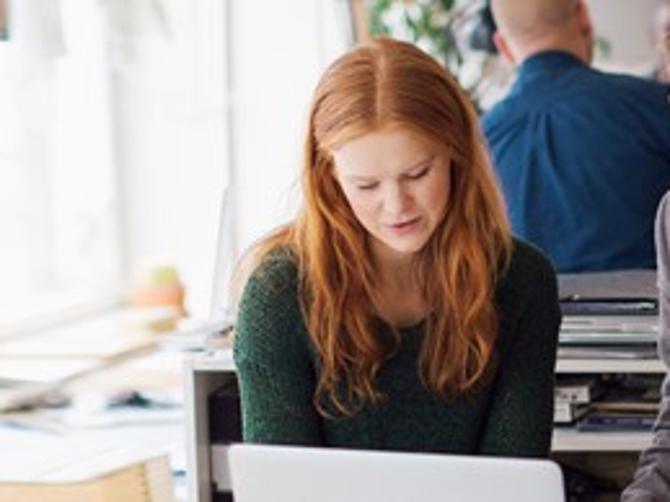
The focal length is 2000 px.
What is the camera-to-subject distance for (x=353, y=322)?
2163 mm

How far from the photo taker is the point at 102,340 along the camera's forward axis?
501 cm

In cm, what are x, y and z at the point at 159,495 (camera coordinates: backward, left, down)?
(-220, 19, 27)

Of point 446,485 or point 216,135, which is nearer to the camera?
point 446,485

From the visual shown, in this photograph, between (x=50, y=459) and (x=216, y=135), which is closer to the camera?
(x=50, y=459)

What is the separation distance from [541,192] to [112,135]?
8.54 feet

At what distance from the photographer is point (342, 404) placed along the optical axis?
218 cm

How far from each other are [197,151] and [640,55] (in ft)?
4.44

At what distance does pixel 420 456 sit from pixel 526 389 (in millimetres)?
554

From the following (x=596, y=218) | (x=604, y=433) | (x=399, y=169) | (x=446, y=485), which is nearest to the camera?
(x=446, y=485)

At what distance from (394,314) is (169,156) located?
381 centimetres

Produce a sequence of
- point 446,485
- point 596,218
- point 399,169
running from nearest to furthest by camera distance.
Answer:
point 446,485 < point 399,169 < point 596,218

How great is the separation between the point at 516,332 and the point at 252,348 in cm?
29

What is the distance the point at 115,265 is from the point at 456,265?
3883 mm

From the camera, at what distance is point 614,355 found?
245 centimetres

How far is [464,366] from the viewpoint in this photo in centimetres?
216

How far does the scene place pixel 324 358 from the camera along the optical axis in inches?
85.0

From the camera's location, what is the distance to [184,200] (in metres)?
6.03

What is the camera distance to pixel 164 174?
237 inches

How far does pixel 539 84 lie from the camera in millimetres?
3635

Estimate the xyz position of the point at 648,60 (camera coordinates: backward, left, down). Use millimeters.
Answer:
(-5965, -931, -566)

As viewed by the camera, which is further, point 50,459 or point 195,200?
point 195,200

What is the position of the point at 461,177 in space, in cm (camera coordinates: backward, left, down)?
(-219, -14, -8)
